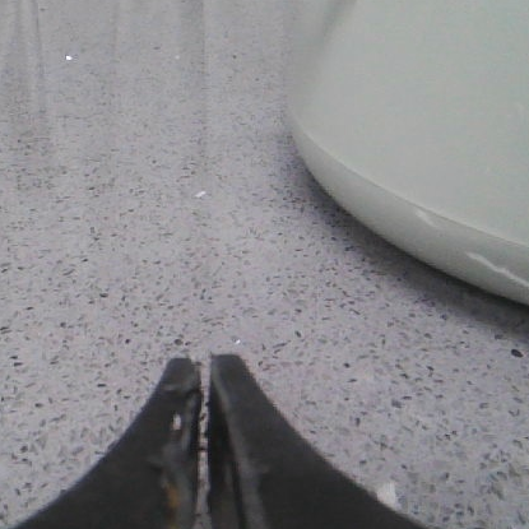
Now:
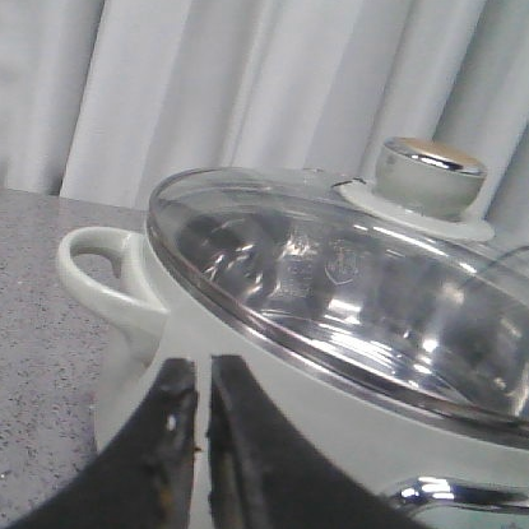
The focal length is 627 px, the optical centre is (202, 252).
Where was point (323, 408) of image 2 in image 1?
out of view
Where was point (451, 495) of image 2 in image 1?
out of view
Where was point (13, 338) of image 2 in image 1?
[181, 97]
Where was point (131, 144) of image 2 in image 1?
out of view
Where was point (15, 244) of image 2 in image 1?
[166, 29]
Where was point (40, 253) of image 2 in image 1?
[193, 34]
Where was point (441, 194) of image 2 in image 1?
out of view
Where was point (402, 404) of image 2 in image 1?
out of view
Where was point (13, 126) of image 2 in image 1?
out of view
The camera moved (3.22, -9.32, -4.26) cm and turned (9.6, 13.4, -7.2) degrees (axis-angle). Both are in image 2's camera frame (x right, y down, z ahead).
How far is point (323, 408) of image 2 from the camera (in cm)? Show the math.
In image 1: out of view, so can't triangulate
Depth by eye ≈ 20.4 cm
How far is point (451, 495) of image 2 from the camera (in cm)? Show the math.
In image 1: out of view, so can't triangulate
Depth by eye ≈ 20.2 cm
